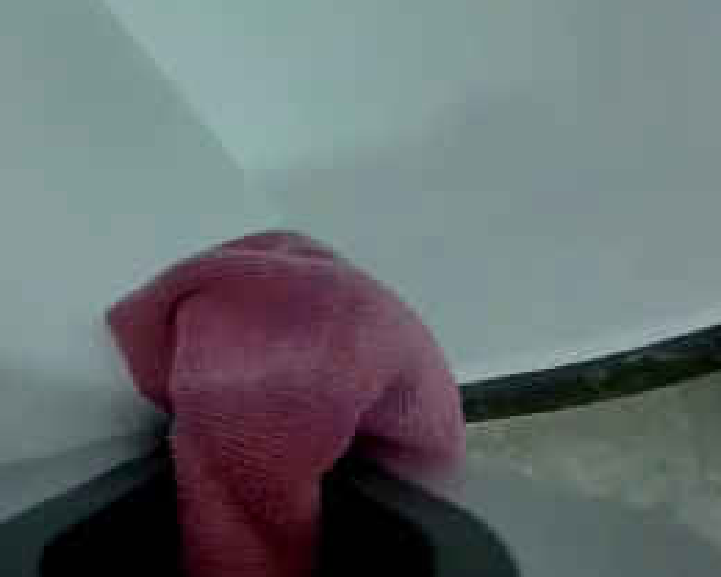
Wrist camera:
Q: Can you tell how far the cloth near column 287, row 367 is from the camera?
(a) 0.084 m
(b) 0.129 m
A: (a)
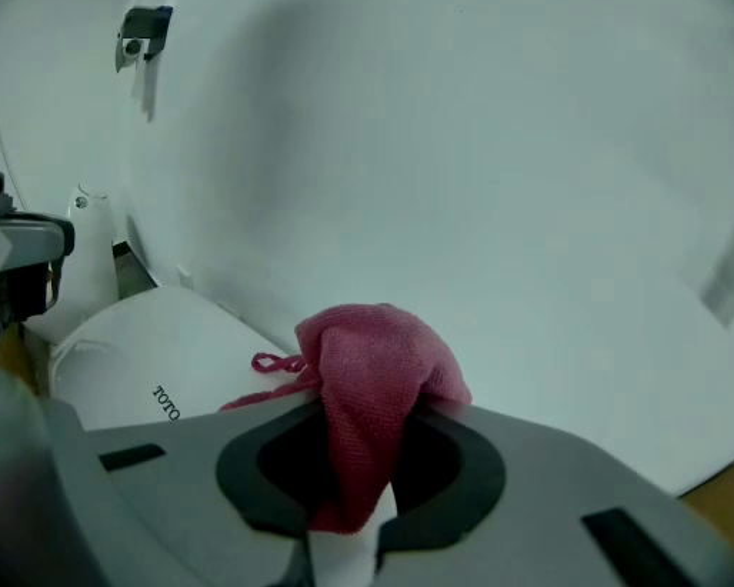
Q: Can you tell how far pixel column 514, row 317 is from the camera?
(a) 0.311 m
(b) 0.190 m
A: (b)
